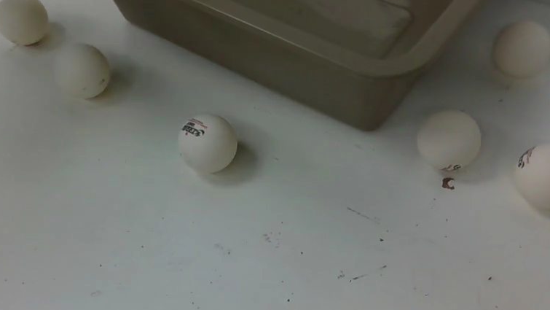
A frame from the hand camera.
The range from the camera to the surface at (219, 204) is 440 mm.
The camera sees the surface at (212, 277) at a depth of 406 mm.
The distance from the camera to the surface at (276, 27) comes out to 413 mm.
